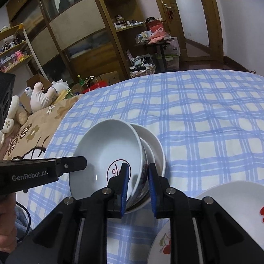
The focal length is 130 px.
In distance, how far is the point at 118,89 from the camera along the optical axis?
43.1cm

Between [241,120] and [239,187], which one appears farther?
[241,120]

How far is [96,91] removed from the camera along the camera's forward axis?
0.51 meters

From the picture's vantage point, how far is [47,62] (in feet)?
4.09

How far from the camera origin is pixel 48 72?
55.25 inches

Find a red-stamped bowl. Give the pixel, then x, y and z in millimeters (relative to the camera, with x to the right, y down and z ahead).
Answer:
(110, 154), at (-29, 30, 162)

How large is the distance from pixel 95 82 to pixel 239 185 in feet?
3.85

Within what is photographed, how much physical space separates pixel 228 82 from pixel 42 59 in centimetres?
198.7

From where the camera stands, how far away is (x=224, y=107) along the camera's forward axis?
21.8 centimetres

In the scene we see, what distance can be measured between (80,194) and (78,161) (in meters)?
0.04

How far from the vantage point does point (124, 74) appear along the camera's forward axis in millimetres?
1360

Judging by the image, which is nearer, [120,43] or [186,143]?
[186,143]

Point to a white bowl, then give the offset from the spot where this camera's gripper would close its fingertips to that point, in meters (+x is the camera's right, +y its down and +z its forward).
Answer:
[159,150], offset (0.026, -0.016, 0.023)

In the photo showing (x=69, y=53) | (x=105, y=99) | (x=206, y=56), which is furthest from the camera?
(x=206, y=56)

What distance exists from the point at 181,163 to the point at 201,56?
6.943ft

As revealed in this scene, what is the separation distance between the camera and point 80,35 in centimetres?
99.5

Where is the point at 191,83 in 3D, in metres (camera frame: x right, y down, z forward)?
(0.176, -0.148, 0.325)

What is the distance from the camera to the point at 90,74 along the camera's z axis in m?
1.43

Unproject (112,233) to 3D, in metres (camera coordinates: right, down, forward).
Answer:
(-0.031, 0.152, 0.142)
